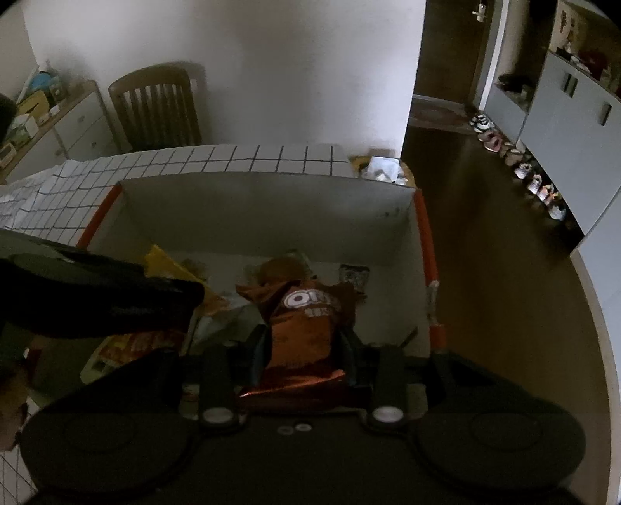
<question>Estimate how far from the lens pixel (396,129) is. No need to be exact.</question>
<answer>1.01 metres</answer>
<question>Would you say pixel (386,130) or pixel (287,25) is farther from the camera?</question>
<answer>pixel (386,130)</answer>
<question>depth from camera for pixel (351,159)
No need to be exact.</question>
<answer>1.14 metres</answer>
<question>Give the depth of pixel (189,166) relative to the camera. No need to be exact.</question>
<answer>0.40 metres</answer>
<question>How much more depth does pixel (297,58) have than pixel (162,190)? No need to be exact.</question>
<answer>0.56 metres</answer>
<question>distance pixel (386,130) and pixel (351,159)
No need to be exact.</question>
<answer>0.20 metres</answer>
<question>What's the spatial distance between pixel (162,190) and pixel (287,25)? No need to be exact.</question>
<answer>0.84 metres</answer>
